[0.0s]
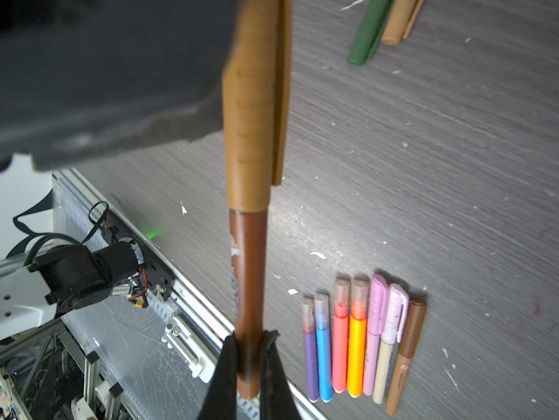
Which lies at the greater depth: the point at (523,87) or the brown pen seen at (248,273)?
point at (523,87)
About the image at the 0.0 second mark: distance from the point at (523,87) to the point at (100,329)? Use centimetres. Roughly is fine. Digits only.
84
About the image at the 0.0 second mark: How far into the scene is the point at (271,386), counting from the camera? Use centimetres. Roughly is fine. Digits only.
7
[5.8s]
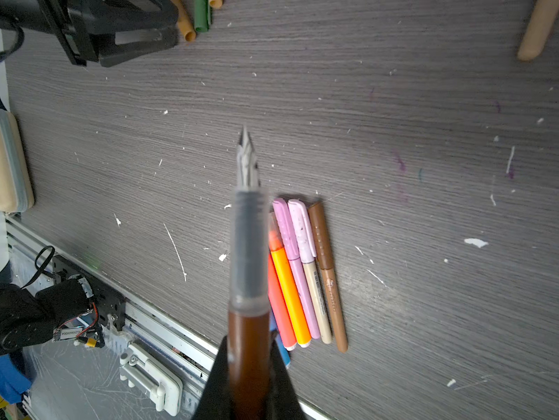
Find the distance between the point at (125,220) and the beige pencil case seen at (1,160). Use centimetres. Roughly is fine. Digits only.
29
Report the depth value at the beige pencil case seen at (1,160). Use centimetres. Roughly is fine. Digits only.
36
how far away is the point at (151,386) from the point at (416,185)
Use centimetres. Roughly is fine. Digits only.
41
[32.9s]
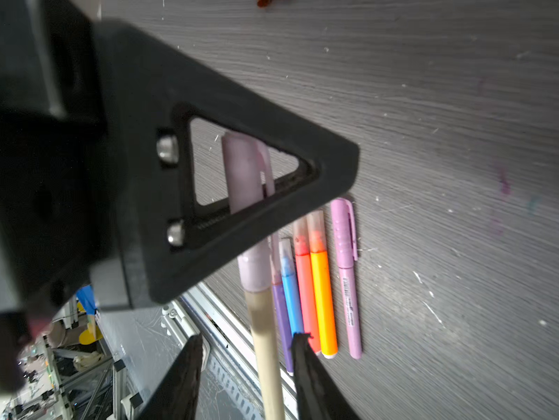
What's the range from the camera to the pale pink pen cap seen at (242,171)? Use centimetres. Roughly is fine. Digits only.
8
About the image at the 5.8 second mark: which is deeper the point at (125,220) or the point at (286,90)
point at (125,220)
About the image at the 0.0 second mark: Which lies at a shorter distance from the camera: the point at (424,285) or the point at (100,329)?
point at (424,285)
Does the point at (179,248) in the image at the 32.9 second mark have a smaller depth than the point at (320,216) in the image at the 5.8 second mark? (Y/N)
Y
